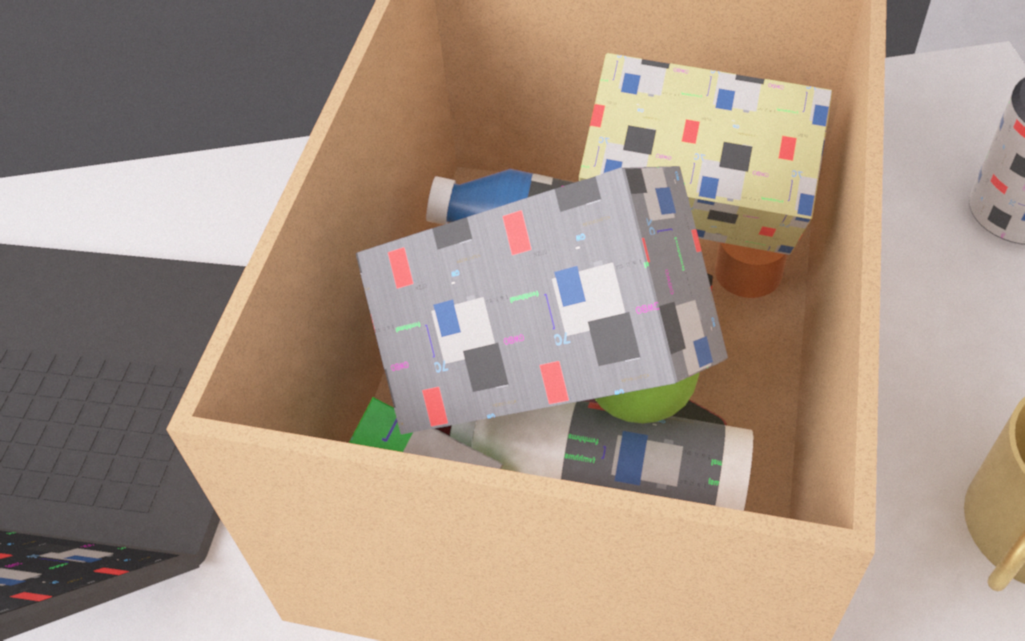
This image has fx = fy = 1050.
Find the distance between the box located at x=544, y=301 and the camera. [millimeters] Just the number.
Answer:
487
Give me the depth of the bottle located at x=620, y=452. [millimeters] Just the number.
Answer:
574
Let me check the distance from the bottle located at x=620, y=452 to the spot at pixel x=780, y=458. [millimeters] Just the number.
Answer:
157
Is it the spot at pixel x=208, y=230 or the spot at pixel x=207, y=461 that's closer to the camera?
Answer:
spot at pixel x=207, y=461
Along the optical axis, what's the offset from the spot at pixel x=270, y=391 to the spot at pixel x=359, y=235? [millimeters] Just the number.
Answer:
101
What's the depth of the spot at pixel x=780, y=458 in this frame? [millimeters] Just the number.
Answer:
680
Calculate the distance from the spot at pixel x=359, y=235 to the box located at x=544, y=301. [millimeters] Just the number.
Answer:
199
